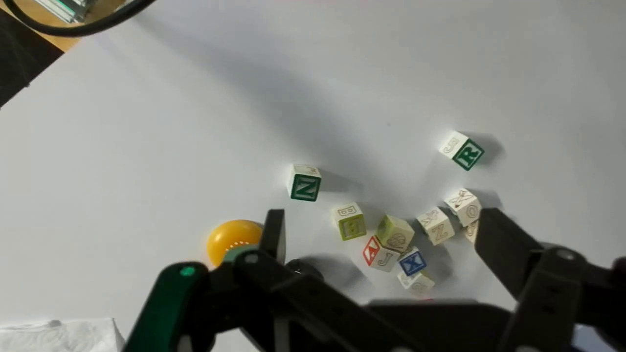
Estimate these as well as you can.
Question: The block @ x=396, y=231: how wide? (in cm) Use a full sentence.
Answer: Side to side, the width of the block @ x=396, y=231 is about 4.3 cm.

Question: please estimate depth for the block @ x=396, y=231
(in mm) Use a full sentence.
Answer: Looking through the camera, the block @ x=396, y=231 is about 427 mm away.

